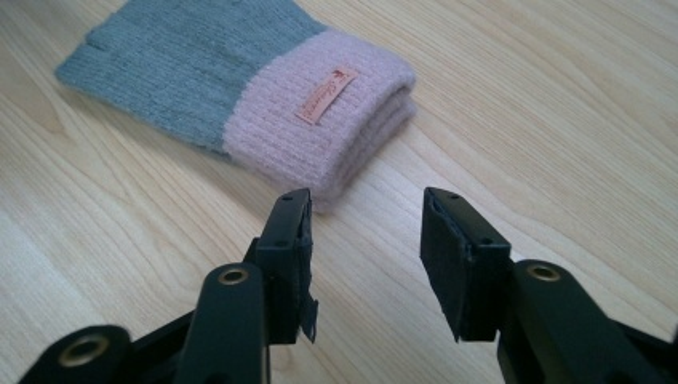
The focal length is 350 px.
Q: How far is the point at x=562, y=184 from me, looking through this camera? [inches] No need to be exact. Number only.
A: 7
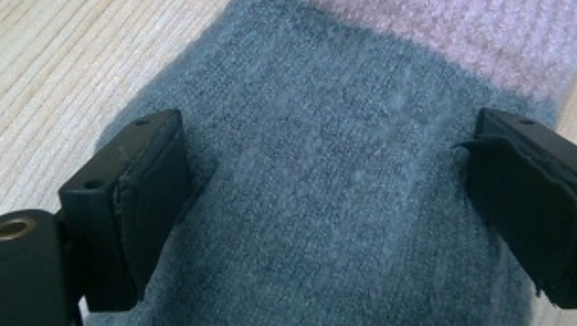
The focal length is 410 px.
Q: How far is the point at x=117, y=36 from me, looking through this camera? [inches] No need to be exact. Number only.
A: 5
